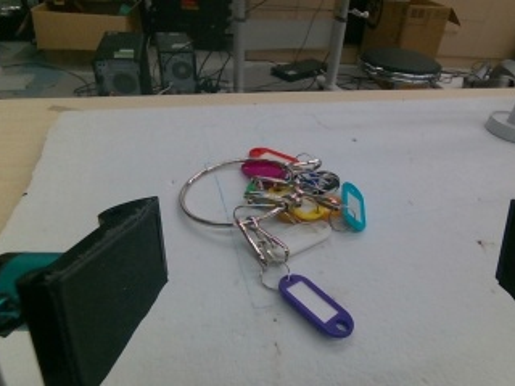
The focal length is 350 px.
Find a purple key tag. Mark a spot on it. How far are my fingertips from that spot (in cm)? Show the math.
Where the fingertips would meet: pixel (326, 216), depth: about 11.4 cm
Purple key tag: pixel (311, 301), depth: about 19.4 cm
Forward = object depth - fingertip depth = 19.4 - 11.4 = 8.0 cm
Right of the fingertips: about -0.1 cm
Down from the fingertips: about 5.3 cm
Straight-line distance = sqrt(forward^2 + right^2 + down^2) = sqrt(8.0^2 + (-0.1)^2 + 5.3^2) = 9.6 cm
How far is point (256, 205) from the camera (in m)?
0.247
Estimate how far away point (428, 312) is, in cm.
20.0
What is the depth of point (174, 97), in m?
0.425
